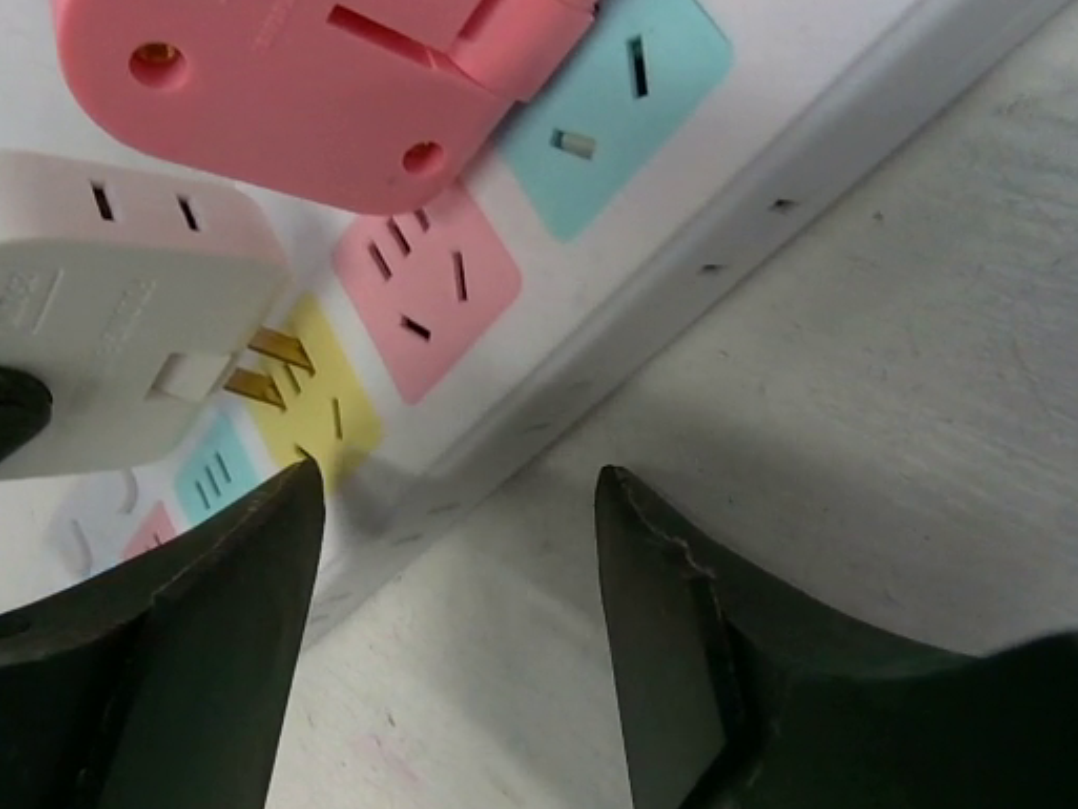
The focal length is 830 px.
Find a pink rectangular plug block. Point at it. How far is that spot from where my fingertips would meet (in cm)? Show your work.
Where the fingertips would meet: pixel (459, 486), depth ≈ 14.9 cm
Pink rectangular plug block: pixel (322, 40), depth ≈ 9.4 cm
Ahead = object depth - fingertip depth = 9.4 - 14.9 = -5.5 cm
Right of the fingertips ≈ -1.3 cm
Down from the fingertips ≈ -5.7 cm
Total distance = sqrt(ahead^2 + right^2 + down^2) = sqrt((-5.5)^2 + (-1.3)^2 + (-5.7)^2) = 8.0 cm
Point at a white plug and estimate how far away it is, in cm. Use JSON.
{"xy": [122, 286], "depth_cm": 12.0}
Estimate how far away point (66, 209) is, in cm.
11.0
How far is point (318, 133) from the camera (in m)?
0.104
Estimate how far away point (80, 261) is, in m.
0.112
